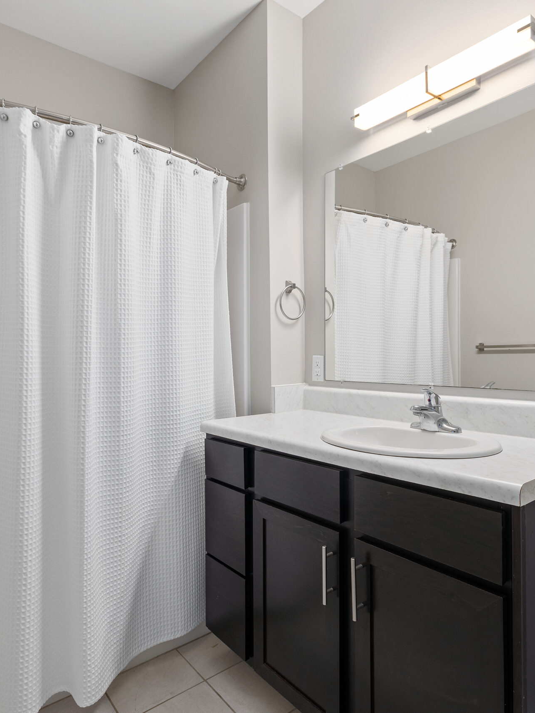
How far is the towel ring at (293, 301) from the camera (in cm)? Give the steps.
Edges: (290, 280), (290, 321)
Physical size ~ 18.3 cm
Apparent size = 321 - 280 = 41 px
Focal length ~ 460 px
Distance = focal length * physical size / apparent size = 460 * 18.3 / 41 = 205.3 cm
